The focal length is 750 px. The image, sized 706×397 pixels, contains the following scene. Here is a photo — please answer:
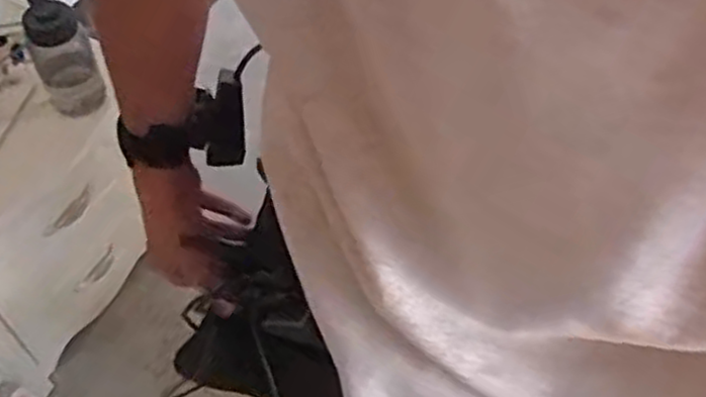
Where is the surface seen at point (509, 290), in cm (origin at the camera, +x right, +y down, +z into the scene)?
(7.7, 4.5, 36.5)

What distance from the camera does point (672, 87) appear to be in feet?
0.654

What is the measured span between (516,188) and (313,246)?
189mm

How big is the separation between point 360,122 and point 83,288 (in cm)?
111.0

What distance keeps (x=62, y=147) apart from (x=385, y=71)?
3.048ft

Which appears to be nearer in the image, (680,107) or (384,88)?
(680,107)

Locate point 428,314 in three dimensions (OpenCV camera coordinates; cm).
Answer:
(4.1, 6.3, 40.9)

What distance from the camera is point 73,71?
3.751 ft

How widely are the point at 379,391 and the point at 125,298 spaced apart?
3.746 feet

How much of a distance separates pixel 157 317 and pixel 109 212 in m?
0.272

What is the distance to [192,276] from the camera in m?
0.643

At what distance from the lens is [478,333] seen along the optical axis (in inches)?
16.67

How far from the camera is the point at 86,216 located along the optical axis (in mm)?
1271

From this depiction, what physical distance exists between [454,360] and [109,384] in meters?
1.147

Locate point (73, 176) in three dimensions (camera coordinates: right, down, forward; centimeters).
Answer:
(-41.8, -3.4, 112.4)

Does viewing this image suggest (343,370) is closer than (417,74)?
No

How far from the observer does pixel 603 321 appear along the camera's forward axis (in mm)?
314

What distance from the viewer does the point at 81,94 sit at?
1.135 metres

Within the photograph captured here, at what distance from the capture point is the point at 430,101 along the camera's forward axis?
0.296m

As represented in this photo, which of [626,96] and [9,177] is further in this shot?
[9,177]

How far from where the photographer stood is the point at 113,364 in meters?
1.428

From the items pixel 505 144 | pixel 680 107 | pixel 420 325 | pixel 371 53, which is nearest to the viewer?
pixel 680 107

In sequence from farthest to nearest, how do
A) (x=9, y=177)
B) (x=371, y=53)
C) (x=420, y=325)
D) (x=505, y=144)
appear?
1. (x=9, y=177)
2. (x=420, y=325)
3. (x=371, y=53)
4. (x=505, y=144)
